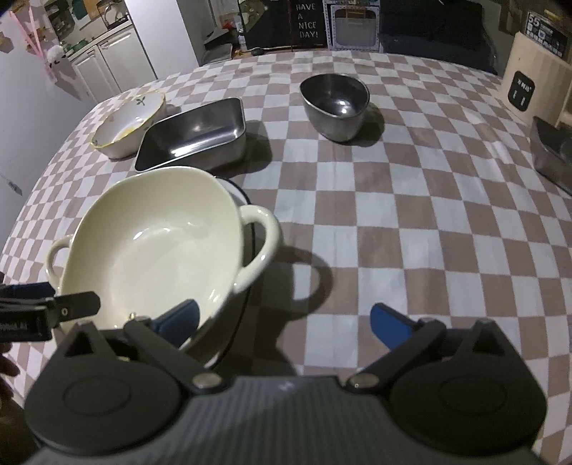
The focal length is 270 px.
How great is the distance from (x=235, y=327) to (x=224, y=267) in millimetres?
54

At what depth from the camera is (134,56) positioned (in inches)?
62.72

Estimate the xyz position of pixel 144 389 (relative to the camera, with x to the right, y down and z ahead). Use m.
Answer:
(-0.032, 0.033, 0.047)

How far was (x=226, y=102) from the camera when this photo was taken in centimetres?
29.8

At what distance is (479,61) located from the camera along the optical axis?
112.1 cm

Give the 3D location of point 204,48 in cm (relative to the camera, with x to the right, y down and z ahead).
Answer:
(-68.8, -164.6, 174.2)

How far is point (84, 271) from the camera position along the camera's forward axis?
0.653ft

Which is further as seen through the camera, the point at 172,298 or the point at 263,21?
the point at 263,21

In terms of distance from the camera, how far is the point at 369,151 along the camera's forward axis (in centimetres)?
27.3

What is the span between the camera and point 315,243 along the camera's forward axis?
0.743 ft

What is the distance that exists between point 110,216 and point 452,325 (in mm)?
321

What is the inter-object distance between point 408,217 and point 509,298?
0.13 metres

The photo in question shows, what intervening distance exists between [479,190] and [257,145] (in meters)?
0.26

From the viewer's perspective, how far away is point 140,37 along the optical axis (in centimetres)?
142.1

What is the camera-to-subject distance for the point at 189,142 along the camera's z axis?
324 millimetres

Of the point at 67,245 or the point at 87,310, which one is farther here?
the point at 67,245

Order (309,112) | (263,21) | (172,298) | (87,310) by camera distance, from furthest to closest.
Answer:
(263,21)
(309,112)
(172,298)
(87,310)

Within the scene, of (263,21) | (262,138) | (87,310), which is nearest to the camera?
(87,310)

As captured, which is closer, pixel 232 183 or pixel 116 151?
pixel 232 183

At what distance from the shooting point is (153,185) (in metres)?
0.22

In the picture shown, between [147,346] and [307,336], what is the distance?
14.0 centimetres

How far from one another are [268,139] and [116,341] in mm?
286

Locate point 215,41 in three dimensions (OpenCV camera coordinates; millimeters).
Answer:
(-595, -1712, 1728)
